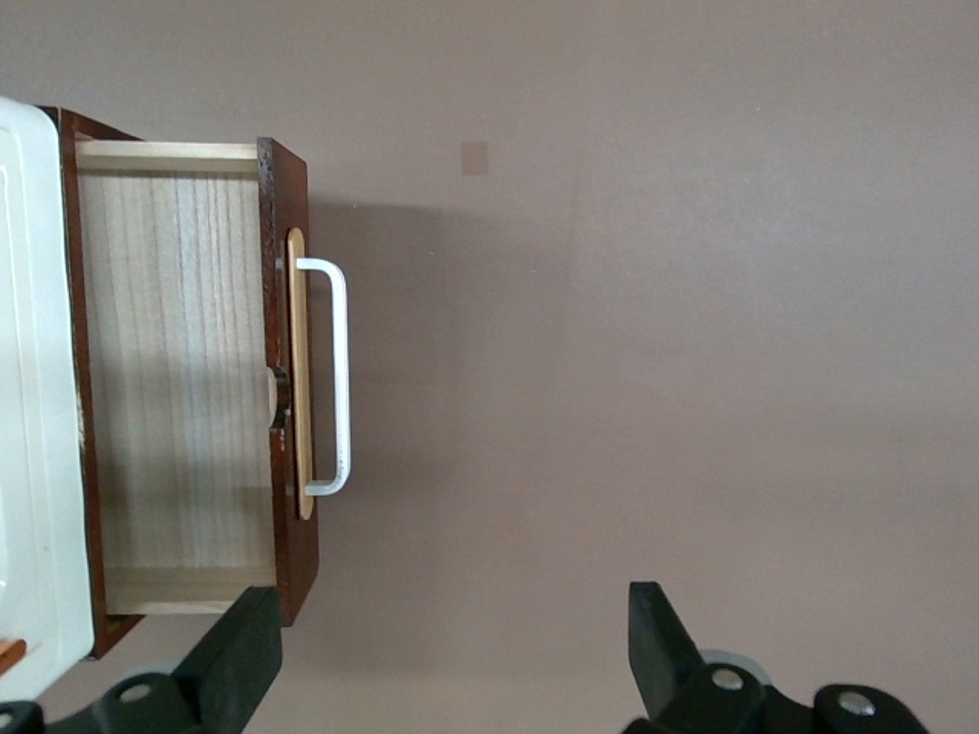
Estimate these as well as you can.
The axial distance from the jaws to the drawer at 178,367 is 28.0 cm.
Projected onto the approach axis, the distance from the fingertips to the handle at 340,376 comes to 26.4 cm.
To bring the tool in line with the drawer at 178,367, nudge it left.
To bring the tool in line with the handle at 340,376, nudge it left.
